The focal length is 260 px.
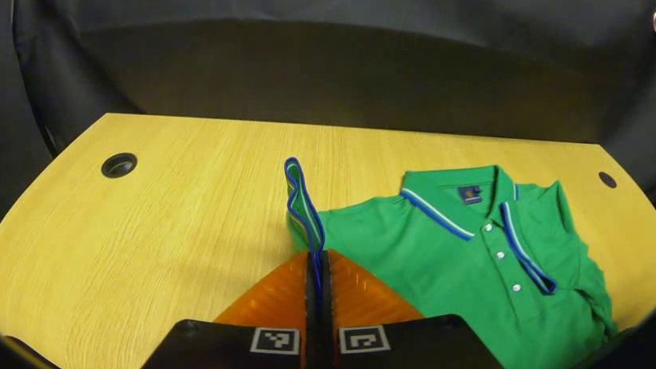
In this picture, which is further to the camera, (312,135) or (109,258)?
(312,135)

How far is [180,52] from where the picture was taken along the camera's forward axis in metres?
0.230

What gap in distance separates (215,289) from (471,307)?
217mm

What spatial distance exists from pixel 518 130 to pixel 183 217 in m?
0.505

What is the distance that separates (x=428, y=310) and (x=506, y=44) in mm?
339

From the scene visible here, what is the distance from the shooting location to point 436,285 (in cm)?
19.1

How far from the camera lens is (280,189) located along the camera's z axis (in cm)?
27.2

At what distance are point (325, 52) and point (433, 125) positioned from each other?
0.191 metres

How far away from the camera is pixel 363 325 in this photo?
0.266ft

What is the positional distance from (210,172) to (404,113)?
26.0 centimetres

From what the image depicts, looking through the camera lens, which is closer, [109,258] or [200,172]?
[109,258]

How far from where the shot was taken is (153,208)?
229 mm

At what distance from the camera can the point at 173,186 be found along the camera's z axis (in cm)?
25.4

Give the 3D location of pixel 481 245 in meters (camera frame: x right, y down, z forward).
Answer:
(0.154, 0.076, 0.220)

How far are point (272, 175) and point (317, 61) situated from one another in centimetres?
15.7

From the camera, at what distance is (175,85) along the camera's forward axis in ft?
0.875

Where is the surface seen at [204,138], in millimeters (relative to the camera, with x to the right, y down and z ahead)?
(-171, -68, 317)

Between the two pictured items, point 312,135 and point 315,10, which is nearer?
point 315,10

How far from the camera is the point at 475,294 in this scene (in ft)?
0.596

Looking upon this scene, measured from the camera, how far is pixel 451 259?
0.691 feet

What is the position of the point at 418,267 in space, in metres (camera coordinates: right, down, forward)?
(0.079, 0.085, 0.205)
